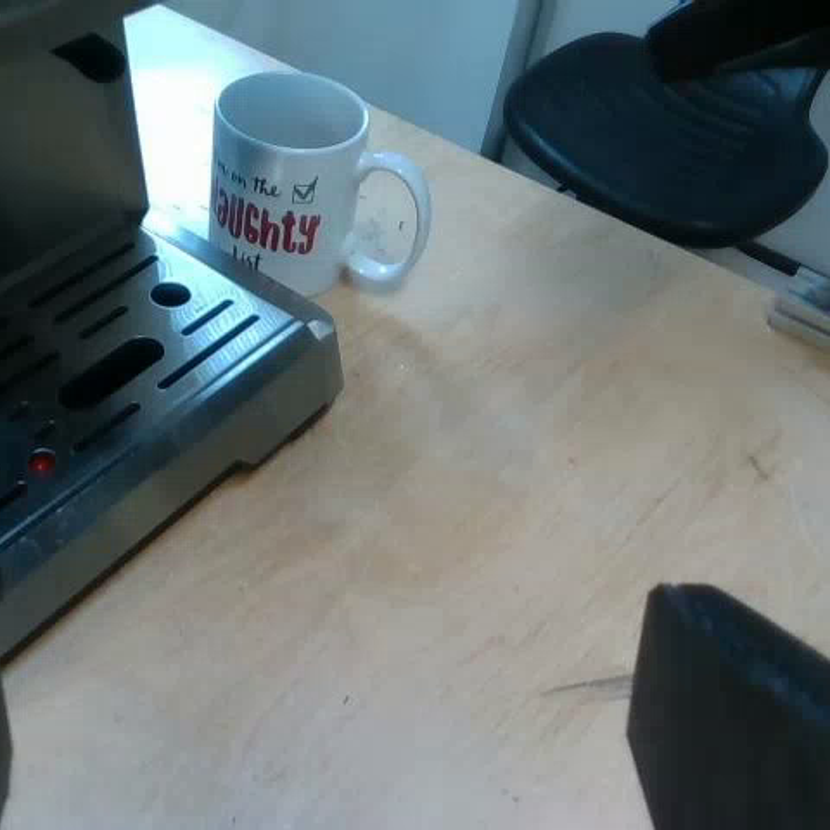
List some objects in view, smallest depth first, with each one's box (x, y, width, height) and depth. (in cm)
1. white mug: [209, 73, 222, 223]; 51.3 cm
2. black chair: [505, 33, 323, 214]; 109.3 cm

